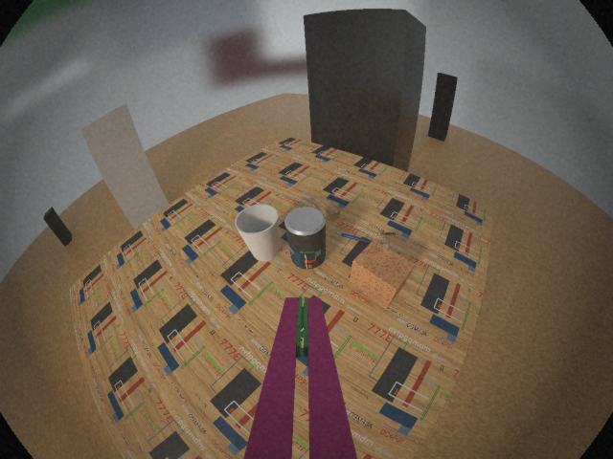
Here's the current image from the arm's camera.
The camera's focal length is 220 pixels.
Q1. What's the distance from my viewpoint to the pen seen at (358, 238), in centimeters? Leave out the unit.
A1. 49.2

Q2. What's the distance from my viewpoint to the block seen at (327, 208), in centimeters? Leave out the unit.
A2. 54.1

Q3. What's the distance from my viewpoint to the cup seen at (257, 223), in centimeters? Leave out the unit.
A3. 47.6

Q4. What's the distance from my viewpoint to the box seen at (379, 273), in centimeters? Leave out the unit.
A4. 34.5

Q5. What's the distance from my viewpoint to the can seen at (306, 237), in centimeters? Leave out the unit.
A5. 37.8

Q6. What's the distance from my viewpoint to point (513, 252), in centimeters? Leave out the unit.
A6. 122.6

